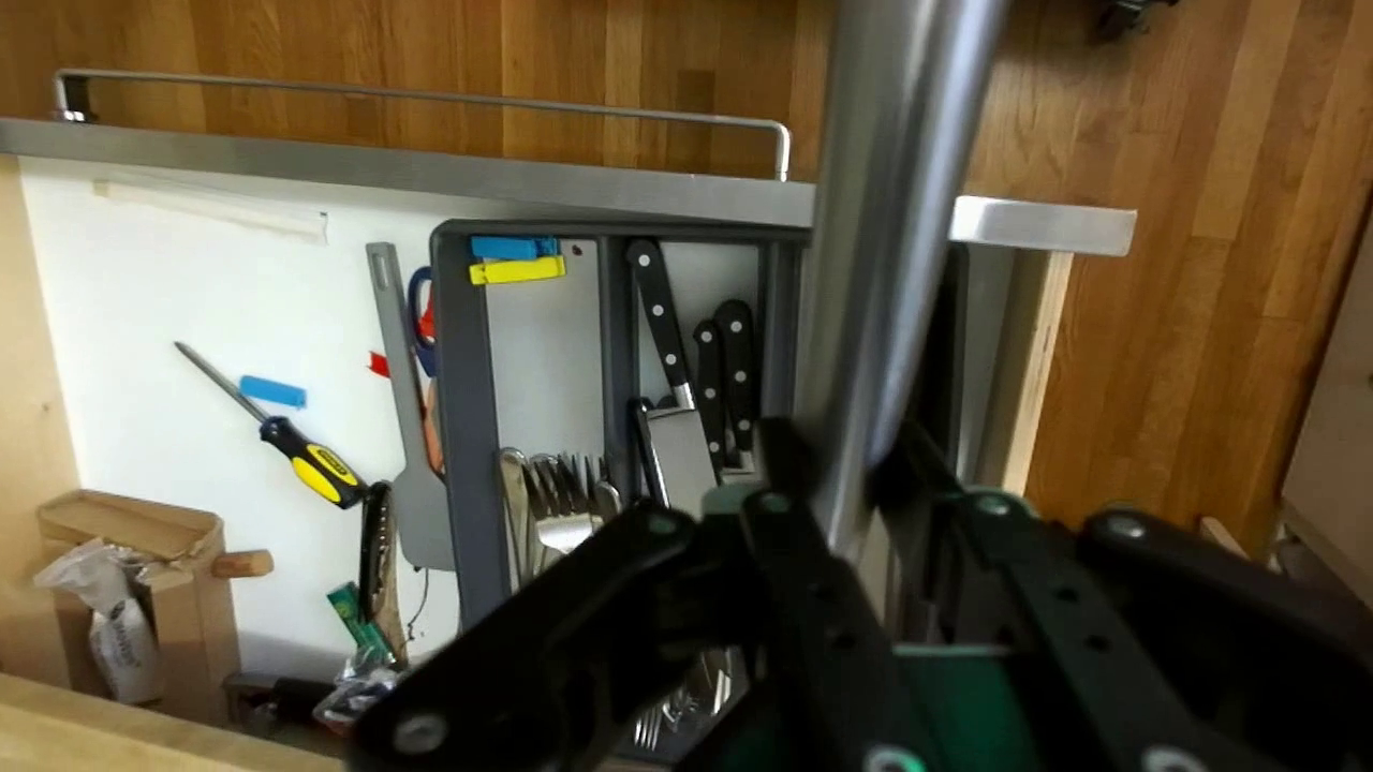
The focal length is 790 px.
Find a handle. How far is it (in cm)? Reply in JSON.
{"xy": [901, 214], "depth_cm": 12.2}
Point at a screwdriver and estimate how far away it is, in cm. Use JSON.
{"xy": [311, 461], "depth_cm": 62.1}
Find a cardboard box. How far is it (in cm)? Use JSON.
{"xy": [193, 622], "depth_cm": 67.8}
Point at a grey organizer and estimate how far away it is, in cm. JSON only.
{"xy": [466, 430], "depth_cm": 56.4}
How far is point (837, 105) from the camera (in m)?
0.12
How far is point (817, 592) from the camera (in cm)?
9.7
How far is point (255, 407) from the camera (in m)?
0.64
